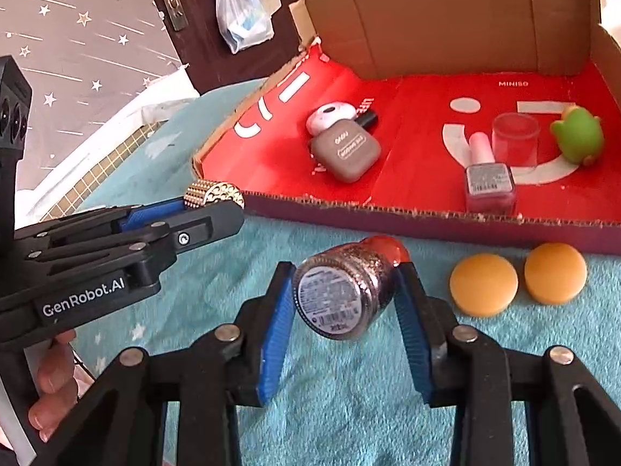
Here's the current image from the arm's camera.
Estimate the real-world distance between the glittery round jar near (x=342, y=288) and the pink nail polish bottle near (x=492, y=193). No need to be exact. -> around 0.14 meters
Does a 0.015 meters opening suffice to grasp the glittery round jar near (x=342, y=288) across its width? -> nope
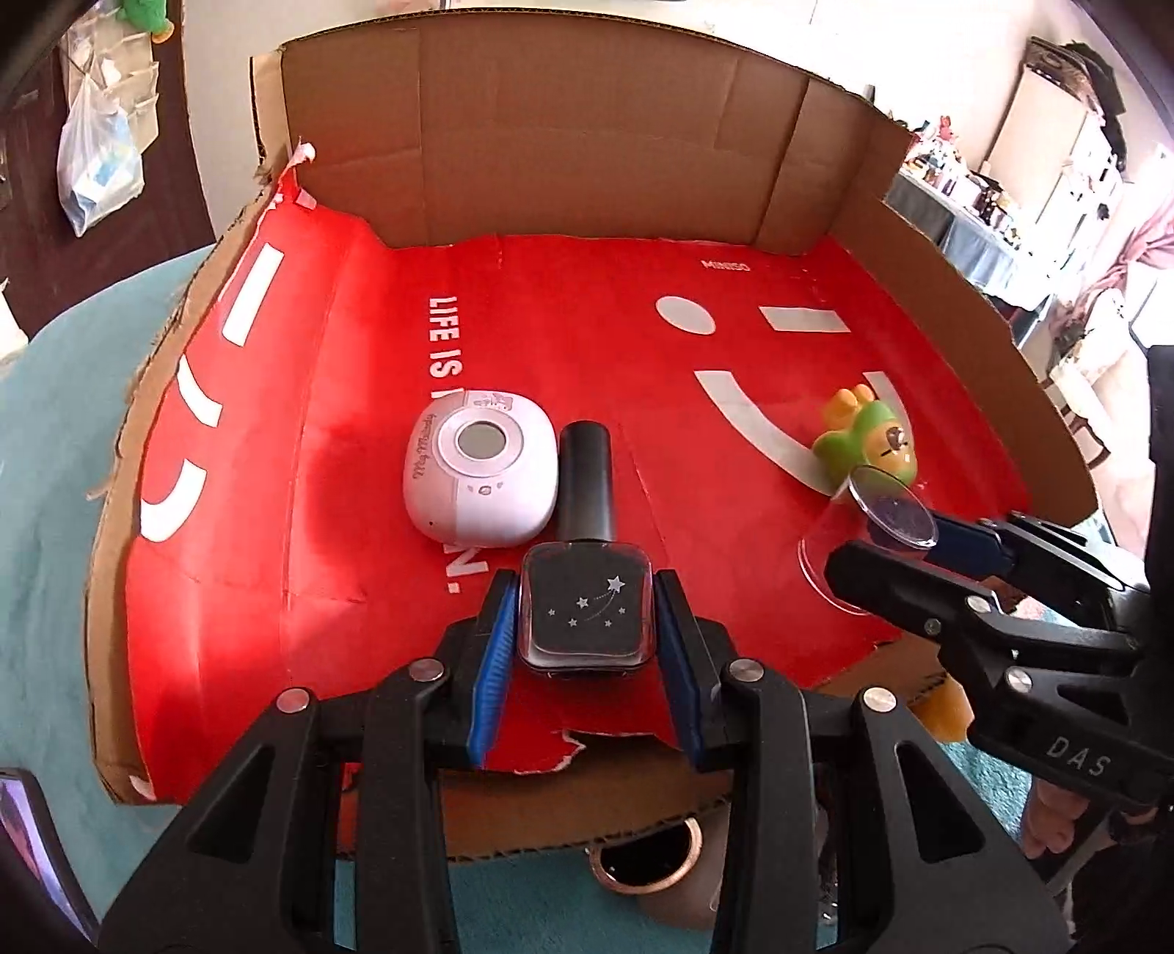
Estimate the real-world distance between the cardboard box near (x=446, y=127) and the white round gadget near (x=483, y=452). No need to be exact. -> around 0.18 meters
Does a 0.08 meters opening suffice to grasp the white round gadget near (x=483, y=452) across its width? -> yep
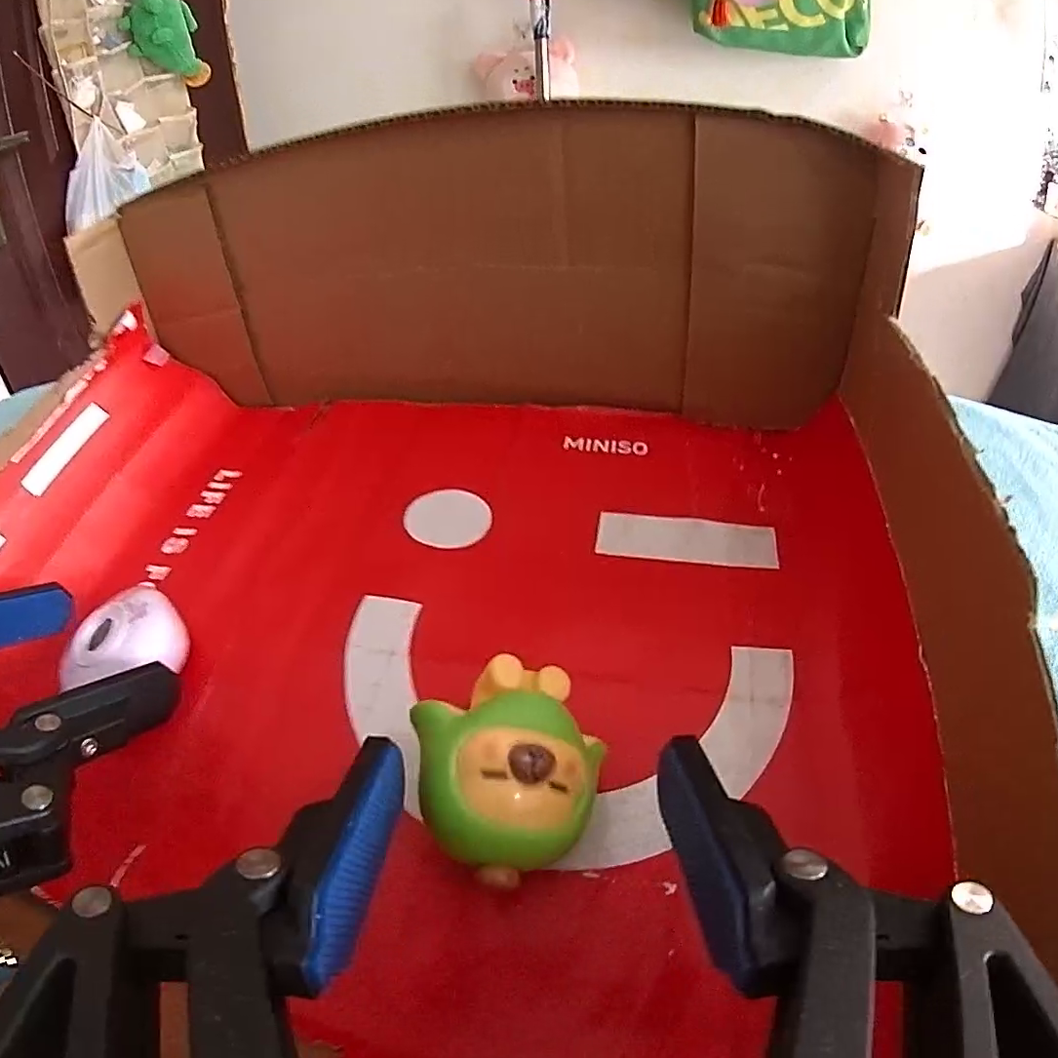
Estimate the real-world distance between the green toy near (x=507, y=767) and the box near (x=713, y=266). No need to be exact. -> around 0.19 meters
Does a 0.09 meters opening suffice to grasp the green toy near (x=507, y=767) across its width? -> yep
